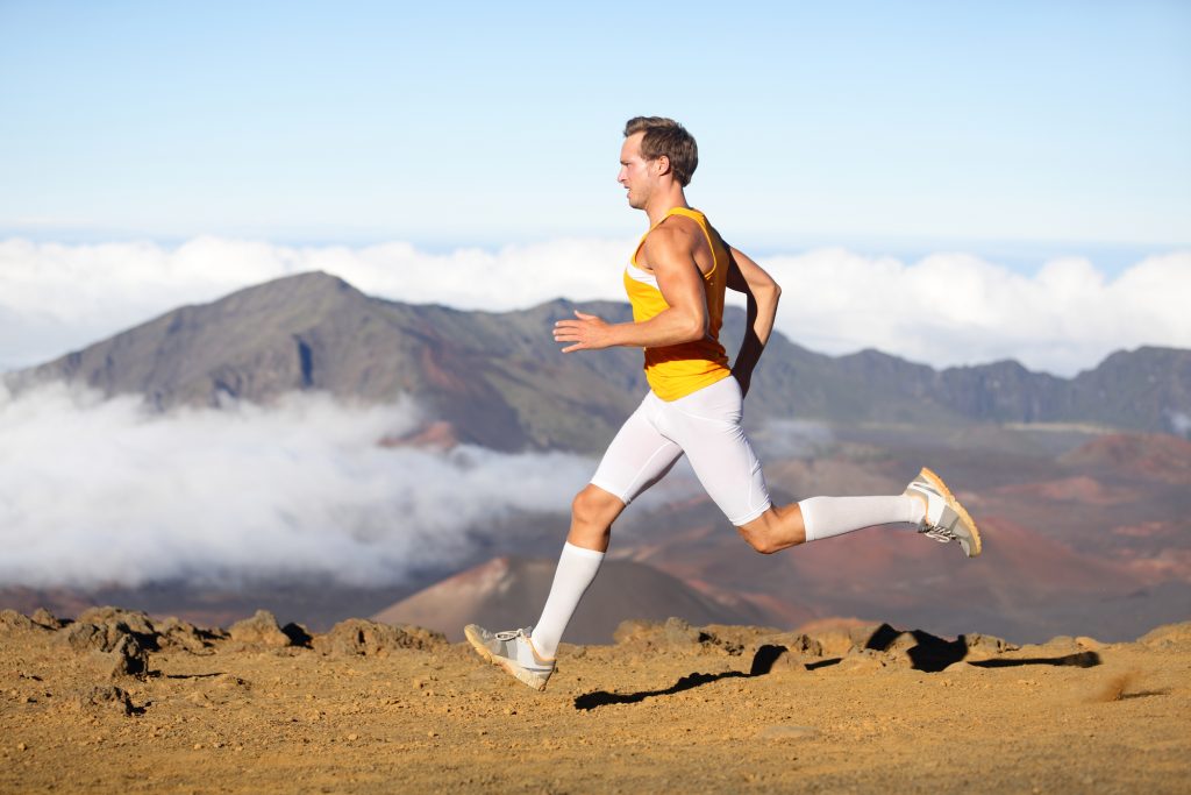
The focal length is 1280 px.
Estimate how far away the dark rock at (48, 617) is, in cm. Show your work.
Endpoints: (32, 612), (62, 626)
Physical span ≈ 31.8 cm
Span in the image = √((62 - 32)² + (626 - 612)²) = 33 px
Distance from the camera = focal length × physical span / span in the image = 1280 × 31.8 / 33 = 1233.5 cm
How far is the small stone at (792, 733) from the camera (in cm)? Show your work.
Endpoints: (760, 734), (818, 732)
Physical span ≈ 34.5 cm
Span in the image = √((818 - 760)² + (734 - 732)²) = 58 px
Distance from the camera = focal length × physical span / span in the image = 1280 × 34.5 / 58 = 761.4 cm
